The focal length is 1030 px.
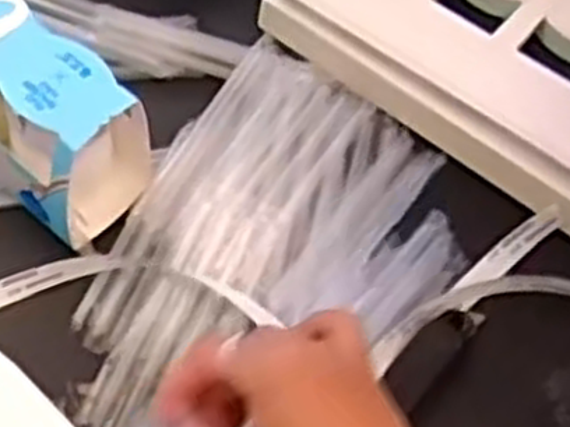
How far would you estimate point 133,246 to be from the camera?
0.578 m

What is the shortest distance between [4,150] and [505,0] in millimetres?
346

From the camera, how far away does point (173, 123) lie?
0.628 metres

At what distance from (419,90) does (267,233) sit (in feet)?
0.448

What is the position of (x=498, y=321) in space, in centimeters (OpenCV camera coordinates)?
(12.3, 6.2, 63.3)

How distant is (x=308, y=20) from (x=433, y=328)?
0.681 ft

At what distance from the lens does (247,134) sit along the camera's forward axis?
0.621 meters

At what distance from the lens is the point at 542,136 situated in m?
0.625

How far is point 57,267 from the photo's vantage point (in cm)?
57.2

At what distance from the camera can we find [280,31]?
2.200 ft

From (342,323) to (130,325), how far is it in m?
0.133

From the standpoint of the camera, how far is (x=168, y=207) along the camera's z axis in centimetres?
58.6

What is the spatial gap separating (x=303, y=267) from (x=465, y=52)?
186mm

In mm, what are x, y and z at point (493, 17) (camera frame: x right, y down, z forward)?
(137, -130, 697)

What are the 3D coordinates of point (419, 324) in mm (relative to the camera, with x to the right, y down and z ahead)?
(71, 59, 579)

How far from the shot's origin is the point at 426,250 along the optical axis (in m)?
0.588

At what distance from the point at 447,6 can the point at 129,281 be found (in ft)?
0.945

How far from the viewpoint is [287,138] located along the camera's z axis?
0.628m
